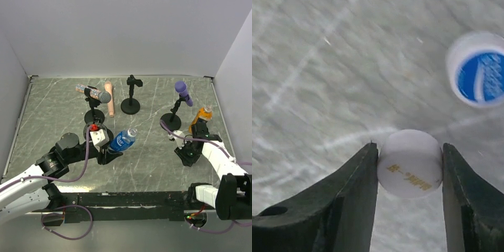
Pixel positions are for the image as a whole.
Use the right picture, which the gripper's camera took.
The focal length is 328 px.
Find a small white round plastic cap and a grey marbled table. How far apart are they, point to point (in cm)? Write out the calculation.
Small white round plastic cap: pixel (411, 167), depth: about 14.0 cm
Grey marbled table: pixel (274, 12), depth: about 13.8 cm
Difference in the image plane: about 8.8 cm
Depth difference = 14.0 - 13.8 = 0.2 cm
Straight-line distance = sqrt(difference in the image plane^2 + depth difference^2) = sqrt(8.8^2 + 0.2^2) = 8.8 cm
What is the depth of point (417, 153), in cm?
13.7
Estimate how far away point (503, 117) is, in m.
0.17
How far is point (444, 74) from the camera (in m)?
0.15
